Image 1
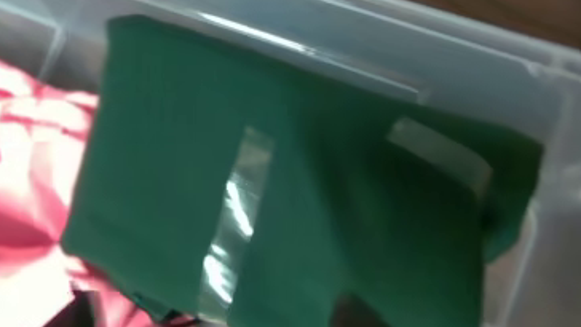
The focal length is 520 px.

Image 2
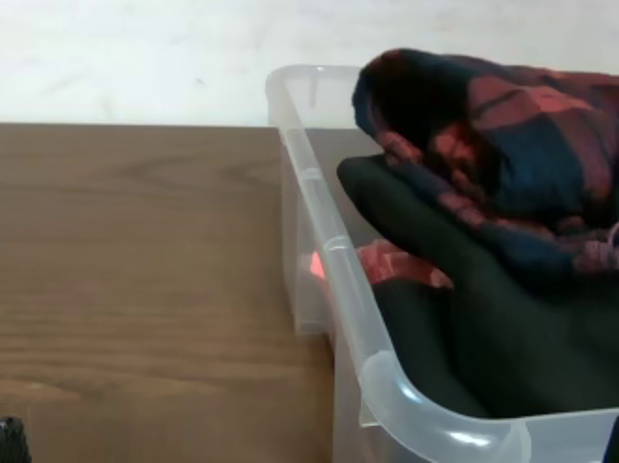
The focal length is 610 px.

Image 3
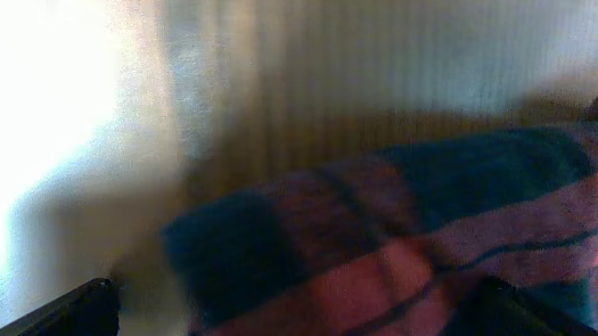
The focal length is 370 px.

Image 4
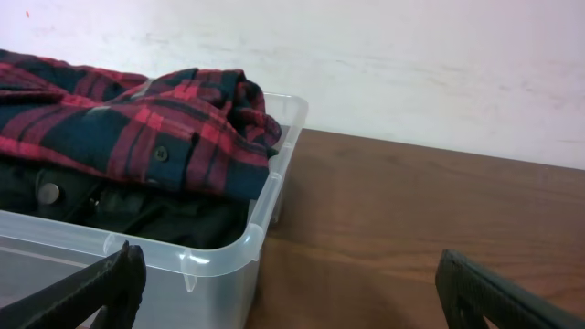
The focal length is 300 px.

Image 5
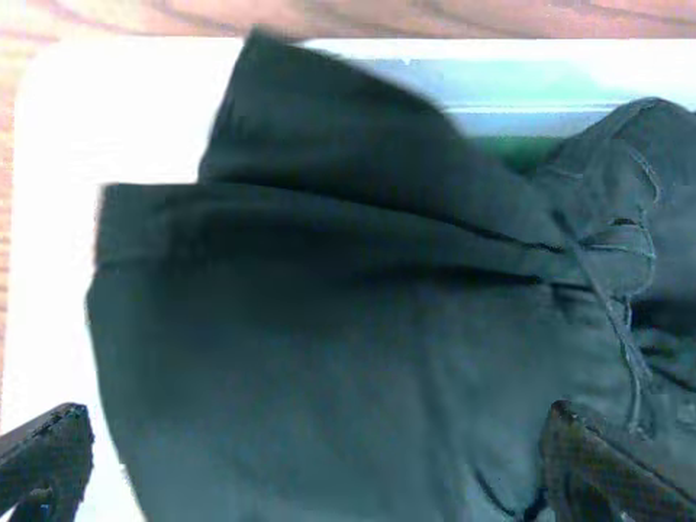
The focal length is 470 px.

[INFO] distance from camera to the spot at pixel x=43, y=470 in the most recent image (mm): 75
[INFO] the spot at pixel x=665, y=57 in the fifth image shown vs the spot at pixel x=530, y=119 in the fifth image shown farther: spot at pixel x=530, y=119 in the fifth image shown
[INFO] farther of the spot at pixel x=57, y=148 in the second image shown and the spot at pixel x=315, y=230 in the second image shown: spot at pixel x=57, y=148 in the second image shown
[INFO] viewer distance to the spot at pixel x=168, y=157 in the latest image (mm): 216
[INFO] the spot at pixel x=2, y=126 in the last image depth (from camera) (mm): 299
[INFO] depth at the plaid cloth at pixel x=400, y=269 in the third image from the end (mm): 78
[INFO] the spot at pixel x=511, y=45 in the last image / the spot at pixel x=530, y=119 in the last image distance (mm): 55
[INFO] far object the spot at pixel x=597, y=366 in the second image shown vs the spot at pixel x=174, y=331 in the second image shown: spot at pixel x=174, y=331 in the second image shown
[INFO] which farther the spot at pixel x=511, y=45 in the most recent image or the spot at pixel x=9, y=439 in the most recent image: spot at pixel x=511, y=45 in the most recent image
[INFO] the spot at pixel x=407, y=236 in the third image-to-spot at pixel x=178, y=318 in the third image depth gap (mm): 27
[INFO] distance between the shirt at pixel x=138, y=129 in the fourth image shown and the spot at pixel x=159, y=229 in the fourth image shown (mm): 82
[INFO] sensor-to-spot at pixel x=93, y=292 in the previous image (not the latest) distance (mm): 72
